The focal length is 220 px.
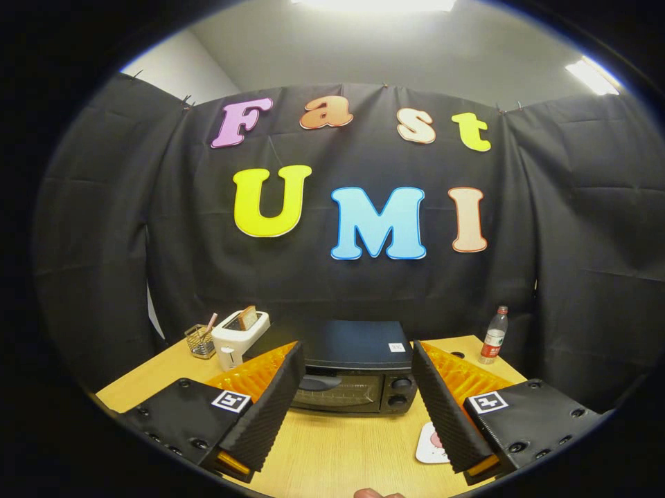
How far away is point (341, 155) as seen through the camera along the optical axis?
0.78m

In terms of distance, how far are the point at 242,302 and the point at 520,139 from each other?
5.085 feet

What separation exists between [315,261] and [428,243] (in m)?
0.43

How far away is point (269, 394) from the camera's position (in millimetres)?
74

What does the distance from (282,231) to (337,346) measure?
0.51 m

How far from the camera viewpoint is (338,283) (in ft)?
2.58

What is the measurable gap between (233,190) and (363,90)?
0.78 m

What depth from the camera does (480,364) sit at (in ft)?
1.67

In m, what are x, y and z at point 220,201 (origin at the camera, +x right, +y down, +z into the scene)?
(-0.446, -0.210, 0.779)

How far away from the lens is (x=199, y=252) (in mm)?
781

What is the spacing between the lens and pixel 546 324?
54.7 cm

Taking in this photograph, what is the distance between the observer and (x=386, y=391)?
1.044 ft

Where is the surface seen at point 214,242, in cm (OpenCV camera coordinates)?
(-46.1, -3.0, 77.7)

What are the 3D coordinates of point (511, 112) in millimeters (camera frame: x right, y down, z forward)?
(937, -900, 673)

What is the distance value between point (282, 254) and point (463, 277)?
0.71m

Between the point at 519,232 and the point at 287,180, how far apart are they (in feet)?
3.25

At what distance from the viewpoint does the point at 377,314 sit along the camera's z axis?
0.79 m

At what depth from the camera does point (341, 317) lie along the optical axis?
30.95 inches
